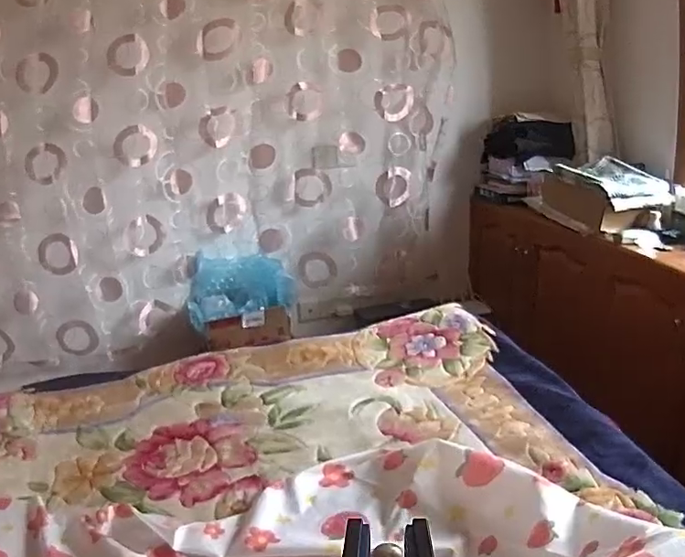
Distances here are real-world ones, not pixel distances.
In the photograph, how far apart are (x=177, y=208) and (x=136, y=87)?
465 millimetres

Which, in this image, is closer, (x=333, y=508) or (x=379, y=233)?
(x=333, y=508)

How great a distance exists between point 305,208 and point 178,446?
1.20m

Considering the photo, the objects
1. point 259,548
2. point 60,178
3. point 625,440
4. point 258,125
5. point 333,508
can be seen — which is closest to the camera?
point 259,548

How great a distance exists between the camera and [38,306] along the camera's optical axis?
183.0 cm

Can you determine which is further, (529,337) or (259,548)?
(529,337)

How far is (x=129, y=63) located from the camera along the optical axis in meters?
1.74

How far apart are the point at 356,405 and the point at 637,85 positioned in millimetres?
1619

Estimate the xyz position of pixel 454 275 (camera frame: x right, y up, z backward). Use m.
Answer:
(0.471, 0.017, -2.369)

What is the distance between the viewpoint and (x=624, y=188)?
63.07 inches

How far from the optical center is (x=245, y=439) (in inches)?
42.99

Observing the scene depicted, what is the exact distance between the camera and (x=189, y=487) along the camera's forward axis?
3.103 feet

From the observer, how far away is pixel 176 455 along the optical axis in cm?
105.3

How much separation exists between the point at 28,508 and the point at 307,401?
63.4cm

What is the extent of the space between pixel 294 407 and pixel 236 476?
0.25m

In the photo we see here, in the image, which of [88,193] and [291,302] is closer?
[88,193]

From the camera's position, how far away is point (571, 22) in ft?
6.19

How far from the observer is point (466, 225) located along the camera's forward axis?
2.33m

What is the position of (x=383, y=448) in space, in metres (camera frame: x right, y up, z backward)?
(0.077, -0.319, -1.024)

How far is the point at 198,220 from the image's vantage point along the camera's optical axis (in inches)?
78.49

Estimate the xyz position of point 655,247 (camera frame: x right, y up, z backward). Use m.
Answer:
(0.939, 0.132, -1.528)

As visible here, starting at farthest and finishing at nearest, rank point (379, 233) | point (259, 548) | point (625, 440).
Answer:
point (379, 233) > point (625, 440) > point (259, 548)

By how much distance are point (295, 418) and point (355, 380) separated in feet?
0.64
